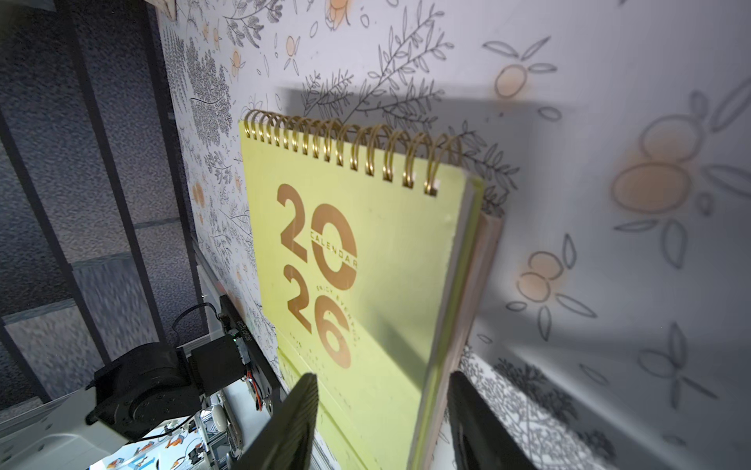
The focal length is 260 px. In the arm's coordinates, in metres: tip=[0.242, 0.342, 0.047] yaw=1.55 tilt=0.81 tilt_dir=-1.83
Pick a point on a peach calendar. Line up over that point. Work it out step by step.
Peach calendar: pixel (475, 309)
Spot straight below the gripper: (396, 373)
Error right in the picture ≈ 0.016 m
Error up in the picture ≈ 0.022 m
Picture right, in the arm's axes = (cos(yaw), sin(yaw)) = (cos(1.55), sin(1.55)) = (0.021, 1.000)
Picture up, in the arm's axes = (-sin(yaw), cos(yaw)) = (-1.000, 0.021)
Move = error right × picture right + error up × picture up = 0.016 × (0.021, 1.000) + 0.022 × (-1.000, 0.021) = (-0.022, 0.016) m
Goal = tip + move = (0.242, 0.342) + (-0.022, 0.016) = (0.220, 0.358) m
Distance to move = √((-0.022)² + 0.016²) = 0.027 m
Lined up before the move (within 0.02 m)? 0.027 ≥ 0.02, so no
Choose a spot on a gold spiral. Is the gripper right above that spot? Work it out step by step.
Gold spiral: pixel (354, 159)
Spot straight below the gripper: (396, 373)
Error right in the picture ≈ -0.020 m
Error up in the picture ≈ 0.074 m
Picture right, in the arm's axes = (cos(yaw), sin(yaw)) = (cos(1.55), sin(1.55)) = (0.021, 1.000)
Picture up, in the arm's axes = (-sin(yaw), cos(yaw)) = (-1.000, 0.021)
Move = error right × picture right + error up × picture up = -0.020 × (0.021, 1.000) + 0.074 × (-1.000, 0.021) = (-0.074, -0.018) m
Goal = tip + move = (0.242, 0.342) + (-0.074, -0.018) = (0.168, 0.324) m
Distance to move = √((-0.074)² + (-0.018)²) = 0.076 m
Lined up (within 0.02 m)? 0.076 ≥ 0.02, so no
